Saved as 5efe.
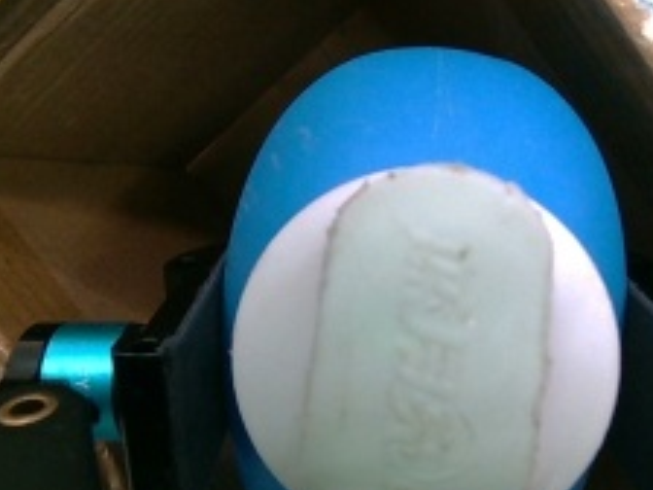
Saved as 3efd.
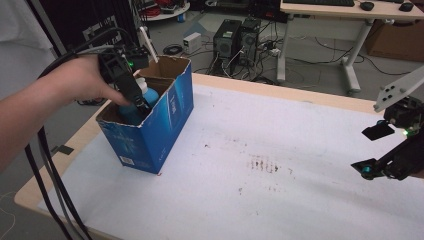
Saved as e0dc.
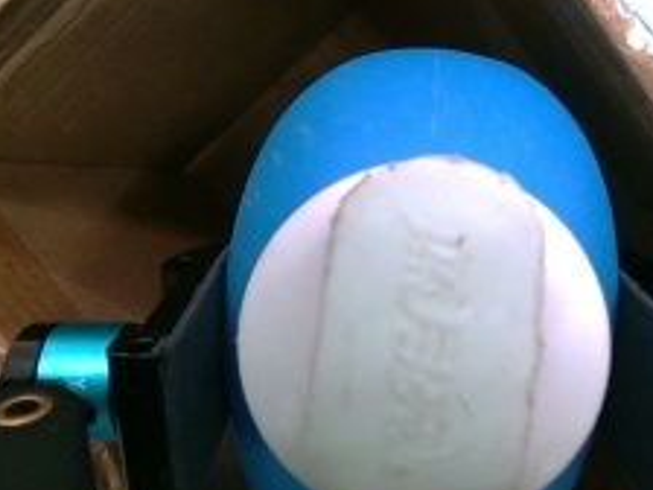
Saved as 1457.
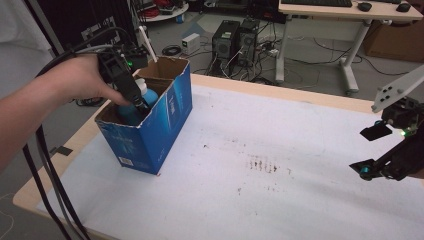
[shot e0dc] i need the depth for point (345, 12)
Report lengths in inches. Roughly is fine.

9

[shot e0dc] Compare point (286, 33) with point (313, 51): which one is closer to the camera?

point (286, 33)

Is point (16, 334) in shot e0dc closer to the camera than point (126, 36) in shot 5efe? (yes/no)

Yes.

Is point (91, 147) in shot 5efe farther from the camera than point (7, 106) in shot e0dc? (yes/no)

Yes.

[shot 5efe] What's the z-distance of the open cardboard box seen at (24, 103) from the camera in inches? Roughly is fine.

5

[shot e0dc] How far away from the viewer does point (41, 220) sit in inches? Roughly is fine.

5

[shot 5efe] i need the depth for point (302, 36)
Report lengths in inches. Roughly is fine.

8

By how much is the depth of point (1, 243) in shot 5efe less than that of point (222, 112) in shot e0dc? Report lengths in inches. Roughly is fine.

5

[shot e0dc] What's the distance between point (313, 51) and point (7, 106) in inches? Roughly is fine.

6

